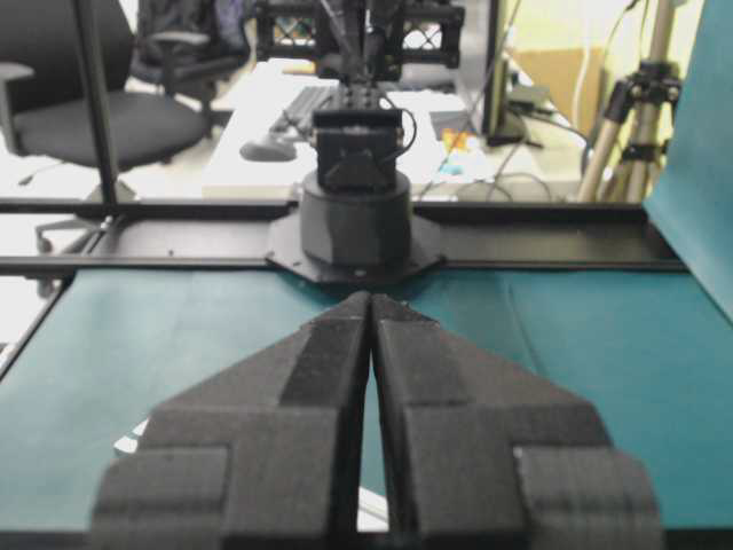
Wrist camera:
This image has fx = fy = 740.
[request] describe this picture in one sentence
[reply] A wrist-camera view past dark gripper fingers over a teal work surface, with a black robot arm base mounted at the far edge and an office desk and chair behind it.
[request] Give me the range from the camera to the tripod at (641,115). (in centimeters)
[reply] 111.6
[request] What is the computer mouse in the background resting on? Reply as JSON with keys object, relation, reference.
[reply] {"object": "computer mouse", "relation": "on", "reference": "white desk"}
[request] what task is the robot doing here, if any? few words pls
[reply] No clear task, gripper is over a mostly empty surface
